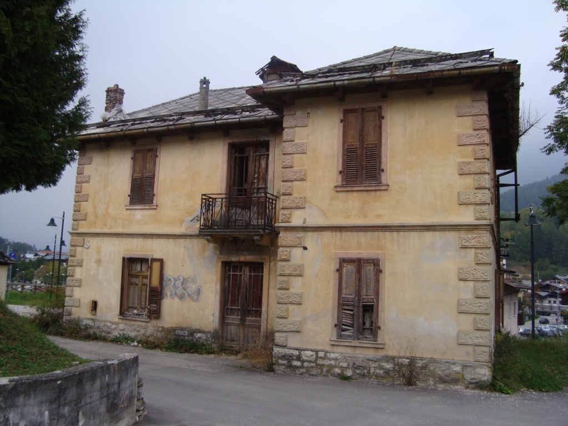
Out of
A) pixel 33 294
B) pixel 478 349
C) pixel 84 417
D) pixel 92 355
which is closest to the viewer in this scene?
pixel 84 417

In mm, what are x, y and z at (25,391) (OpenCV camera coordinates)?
(-2495, 1720, 4957)

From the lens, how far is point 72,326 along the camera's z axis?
15.0 metres

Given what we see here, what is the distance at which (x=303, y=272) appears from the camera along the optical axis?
432 inches

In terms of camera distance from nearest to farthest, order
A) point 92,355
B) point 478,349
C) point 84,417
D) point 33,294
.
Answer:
1. point 84,417
2. point 478,349
3. point 92,355
4. point 33,294

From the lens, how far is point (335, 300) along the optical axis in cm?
1065

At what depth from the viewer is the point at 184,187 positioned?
14.0 metres

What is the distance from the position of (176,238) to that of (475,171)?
780 centimetres

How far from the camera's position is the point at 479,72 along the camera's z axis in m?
9.73

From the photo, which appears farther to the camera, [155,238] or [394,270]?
[155,238]

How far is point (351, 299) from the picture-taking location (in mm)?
10555

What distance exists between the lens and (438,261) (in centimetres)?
1008

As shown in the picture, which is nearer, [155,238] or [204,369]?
[204,369]

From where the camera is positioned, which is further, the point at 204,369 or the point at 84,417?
the point at 204,369

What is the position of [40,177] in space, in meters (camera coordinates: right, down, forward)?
(-3.62, -0.53, 7.65)

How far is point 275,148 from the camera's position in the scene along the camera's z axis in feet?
42.5

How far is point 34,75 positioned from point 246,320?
777 centimetres

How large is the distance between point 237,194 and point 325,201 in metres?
3.12

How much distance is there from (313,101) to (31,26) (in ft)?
20.3

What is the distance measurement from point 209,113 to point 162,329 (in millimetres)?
5941

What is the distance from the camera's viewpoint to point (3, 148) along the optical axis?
263 inches

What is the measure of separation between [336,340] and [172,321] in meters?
5.08

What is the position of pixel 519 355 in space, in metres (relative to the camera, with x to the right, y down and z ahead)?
(5.10, 3.09, 11.13)
